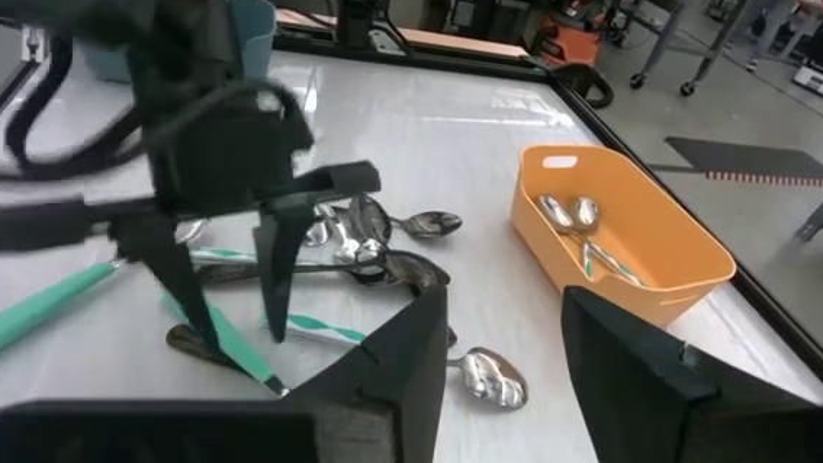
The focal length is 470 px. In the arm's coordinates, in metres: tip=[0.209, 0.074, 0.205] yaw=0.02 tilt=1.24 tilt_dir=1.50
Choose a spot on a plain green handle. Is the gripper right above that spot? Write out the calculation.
Plain green handle: pixel (38, 308)
Spot straight below the gripper: below the picture
Error right in the picture: about -0.228 m
Error up in the picture: about 0.112 m
Picture right, in the arm's axes = (cos(yaw), sin(yaw)) = (cos(0.02), sin(0.02)) = (1.000, 0.020)
Picture up, in the arm's axes = (-sin(yaw), cos(yaw)) = (-0.020, 1.000)
Move = error right * picture right + error up * picture up = -0.228 * (1.000, 0.020) + 0.112 * (-0.020, 1.000) = (-0.230, 0.107) m
New position = tip + move = (0.209, 0.074) + (-0.230, 0.107) = (-0.021, 0.181) m
Length of the move = sqrt((-0.230)^2 + 0.107^2) = 0.254 m
Lined up (within 0.02 m)? 0.254 >= 0.02, so no
